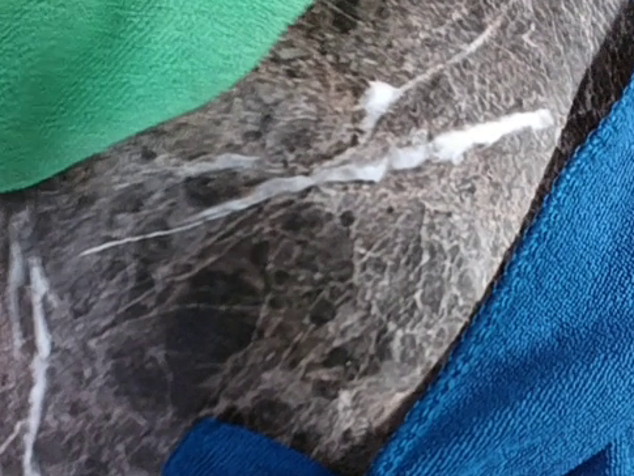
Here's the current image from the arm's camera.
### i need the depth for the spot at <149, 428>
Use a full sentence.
Along the camera's viewing axis, the spot at <149, 428> is 10.3 cm out.

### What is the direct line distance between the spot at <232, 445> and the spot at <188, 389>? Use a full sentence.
In the real scene, the spot at <232, 445> and the spot at <188, 389> are separated by 1.8 cm, point to point.

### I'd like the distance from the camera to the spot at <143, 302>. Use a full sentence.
Seen from the camera, the spot at <143, 302> lies at a depth of 10.0 cm.

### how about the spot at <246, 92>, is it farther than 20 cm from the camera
no

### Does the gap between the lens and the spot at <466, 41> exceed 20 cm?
no

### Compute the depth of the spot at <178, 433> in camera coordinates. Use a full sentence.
From where the picture was taken, the spot at <178, 433> is about 10.3 cm away.

